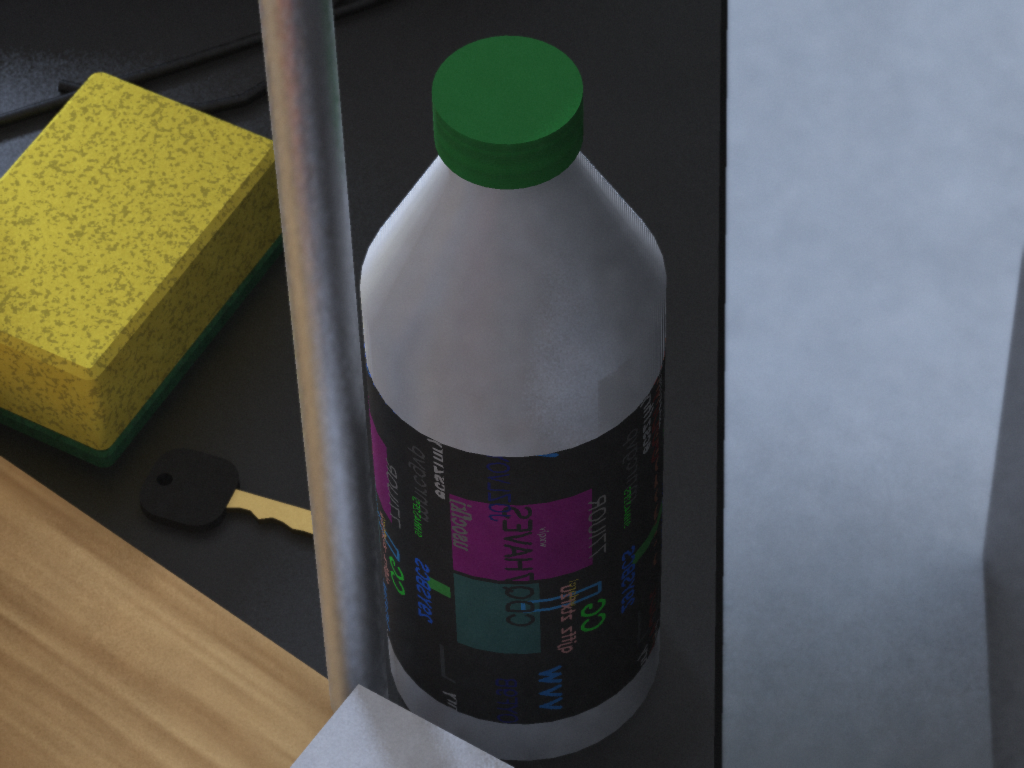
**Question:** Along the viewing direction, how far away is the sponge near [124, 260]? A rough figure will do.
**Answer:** 90 cm

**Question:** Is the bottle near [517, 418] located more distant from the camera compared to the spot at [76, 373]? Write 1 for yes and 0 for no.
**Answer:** 0

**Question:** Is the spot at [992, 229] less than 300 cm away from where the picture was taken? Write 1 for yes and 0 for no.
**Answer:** 1

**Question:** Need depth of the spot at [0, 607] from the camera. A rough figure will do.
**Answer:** 86 cm

